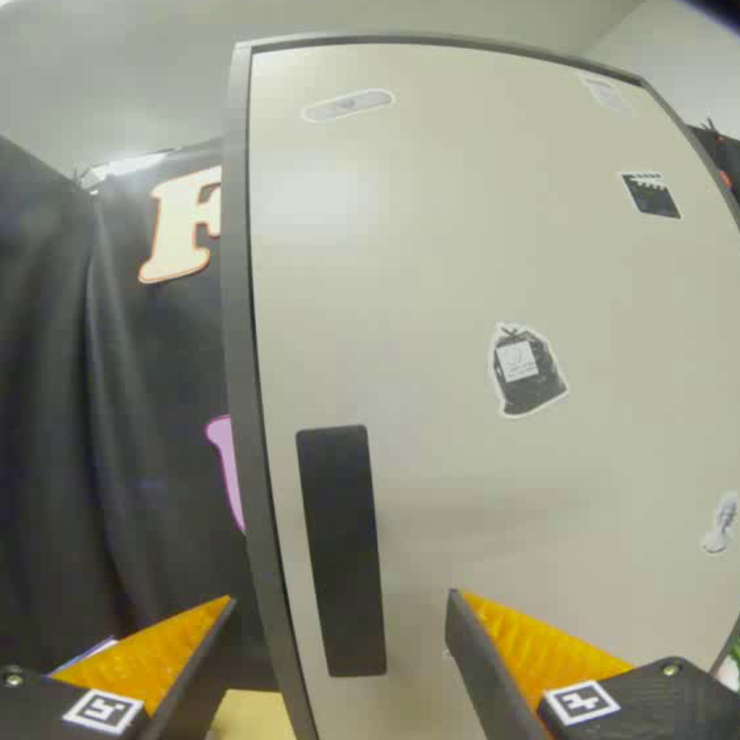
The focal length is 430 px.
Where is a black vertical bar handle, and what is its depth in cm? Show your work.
Pixel: (333, 451)
Edges: (310, 555), (377, 548)
Size in the image = sqrt((377 - 310)^2 + (555 - 548)^2) = 67 px
Physical size: about 3.4 cm
Depth = focal length * physical size / size in the image = 430 * 3.4 / 67 = 21.8 cm
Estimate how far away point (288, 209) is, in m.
0.210
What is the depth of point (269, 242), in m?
0.210
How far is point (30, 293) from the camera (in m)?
0.620
